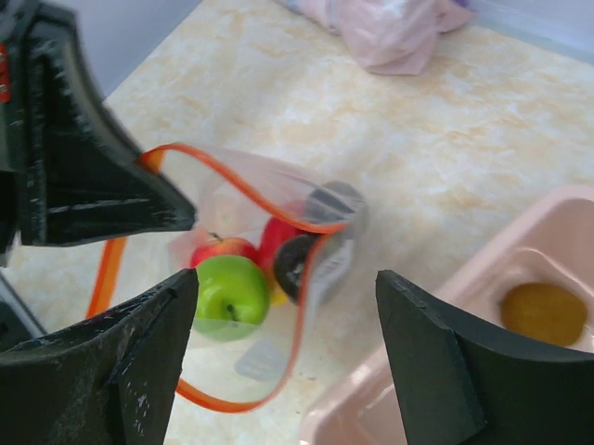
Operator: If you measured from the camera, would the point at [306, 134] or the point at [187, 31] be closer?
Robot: the point at [306, 134]
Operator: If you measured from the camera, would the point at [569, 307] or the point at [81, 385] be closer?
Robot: the point at [81, 385]
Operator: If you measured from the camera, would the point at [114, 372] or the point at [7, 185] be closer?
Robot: the point at [114, 372]
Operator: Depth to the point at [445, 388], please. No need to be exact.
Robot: approximately 84 millimetres
